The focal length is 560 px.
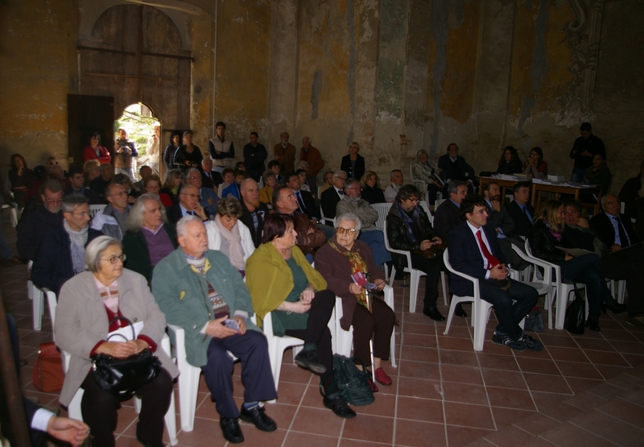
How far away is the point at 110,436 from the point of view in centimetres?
279

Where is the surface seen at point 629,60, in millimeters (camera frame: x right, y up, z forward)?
(4963, 2634, 8969)

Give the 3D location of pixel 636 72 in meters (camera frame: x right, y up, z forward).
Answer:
(5.04, 2.41, 8.92)

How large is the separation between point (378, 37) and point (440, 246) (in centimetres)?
560

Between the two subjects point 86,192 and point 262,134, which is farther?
point 262,134

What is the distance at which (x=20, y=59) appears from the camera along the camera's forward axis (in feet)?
29.3

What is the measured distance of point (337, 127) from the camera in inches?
421

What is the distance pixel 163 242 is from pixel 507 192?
7408 millimetres

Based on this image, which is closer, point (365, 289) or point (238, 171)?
point (365, 289)

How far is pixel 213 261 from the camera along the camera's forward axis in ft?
11.4

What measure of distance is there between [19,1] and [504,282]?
854 cm

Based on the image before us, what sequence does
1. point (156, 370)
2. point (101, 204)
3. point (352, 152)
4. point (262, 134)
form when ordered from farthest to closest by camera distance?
point (262, 134) → point (352, 152) → point (101, 204) → point (156, 370)

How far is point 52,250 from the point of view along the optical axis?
387 cm

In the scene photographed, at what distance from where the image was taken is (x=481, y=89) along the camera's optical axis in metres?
10.7

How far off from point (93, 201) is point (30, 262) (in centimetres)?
154

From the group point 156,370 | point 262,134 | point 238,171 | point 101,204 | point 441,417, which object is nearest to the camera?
point 156,370

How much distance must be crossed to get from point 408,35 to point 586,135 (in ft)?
11.1

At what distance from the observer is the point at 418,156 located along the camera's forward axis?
9.93 metres

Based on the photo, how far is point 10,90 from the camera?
891cm

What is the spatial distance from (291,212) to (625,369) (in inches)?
118

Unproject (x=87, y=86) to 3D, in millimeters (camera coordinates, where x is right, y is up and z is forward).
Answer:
(-4089, 2385, 9695)

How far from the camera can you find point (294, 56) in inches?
455

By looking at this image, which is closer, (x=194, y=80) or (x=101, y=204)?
(x=101, y=204)
